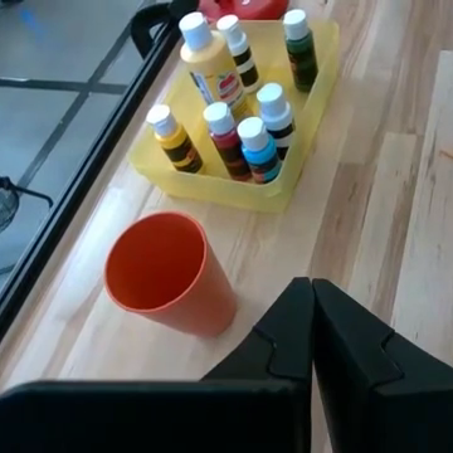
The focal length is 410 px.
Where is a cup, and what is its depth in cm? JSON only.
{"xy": [167, 283], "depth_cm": 37.7}
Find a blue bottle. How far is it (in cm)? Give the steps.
Position in the image: (259, 150)
Endpoints: (244, 154), (274, 144)
Apparent size = √((274 − 244)² + (154 − 144)²) = 32 px
Real size ≈ 3.1 cm
Distance from the camera = focal length × real size / apparent size = 410 × 3.1 / 32 = 39.7 cm
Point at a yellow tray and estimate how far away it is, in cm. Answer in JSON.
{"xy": [209, 186], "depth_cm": 43.7}
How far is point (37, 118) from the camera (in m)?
2.15
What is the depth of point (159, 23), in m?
0.67
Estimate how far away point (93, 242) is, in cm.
49.8
